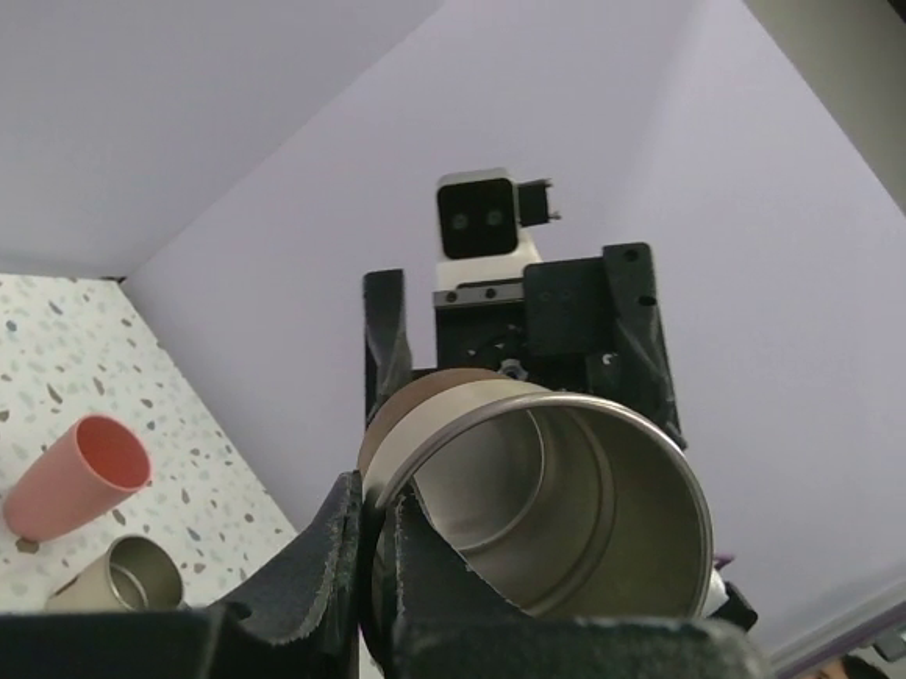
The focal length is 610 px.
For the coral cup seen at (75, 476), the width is 7cm.
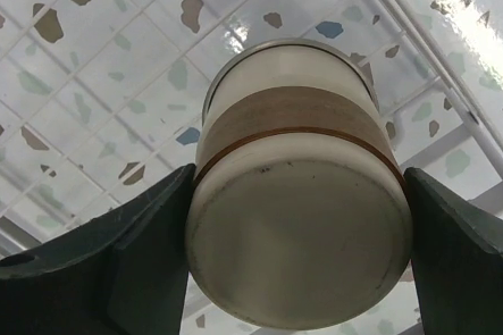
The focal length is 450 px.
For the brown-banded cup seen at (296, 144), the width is 6cm.
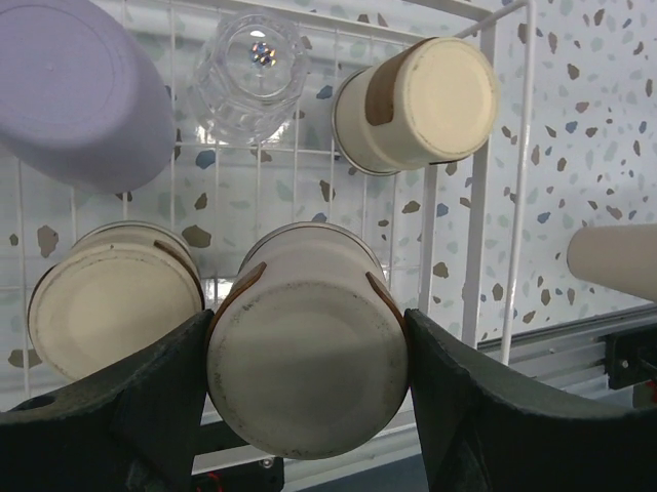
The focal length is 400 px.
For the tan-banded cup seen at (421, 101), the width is 6cm.
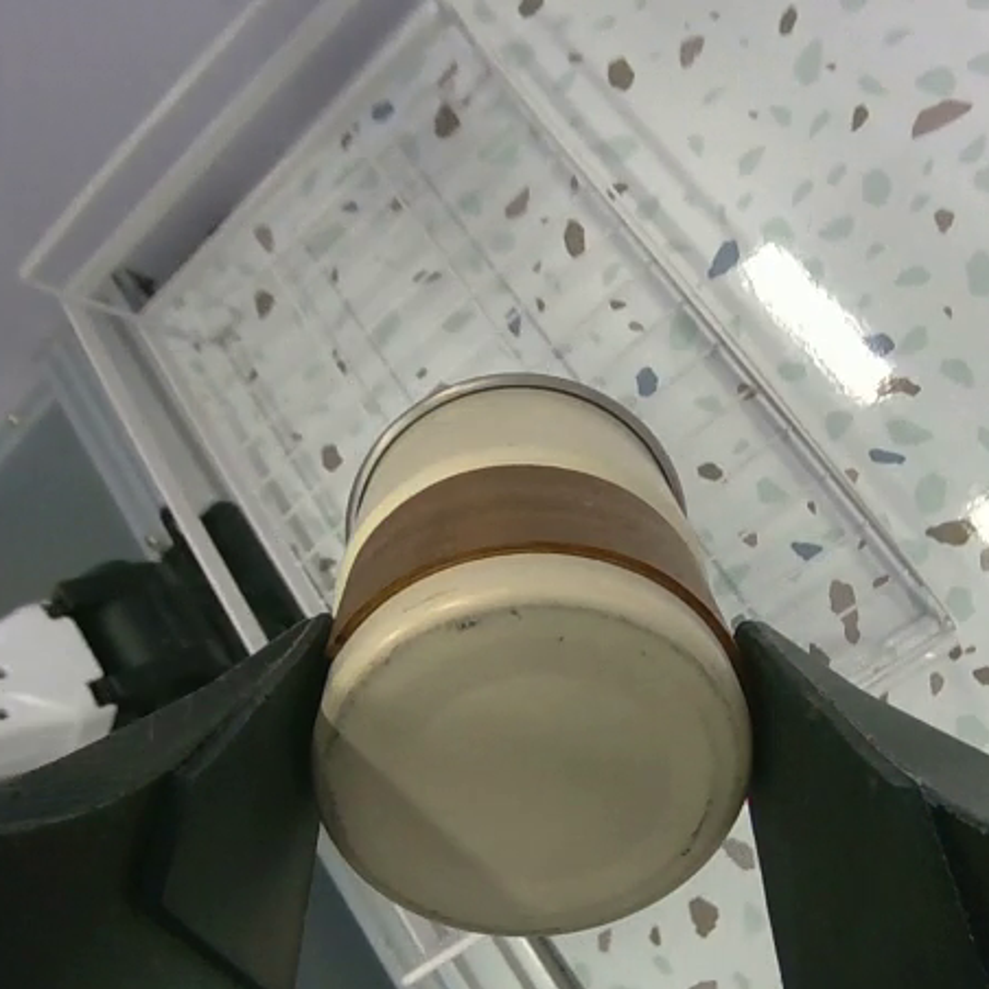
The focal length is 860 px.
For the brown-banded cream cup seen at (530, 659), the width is 6cm.
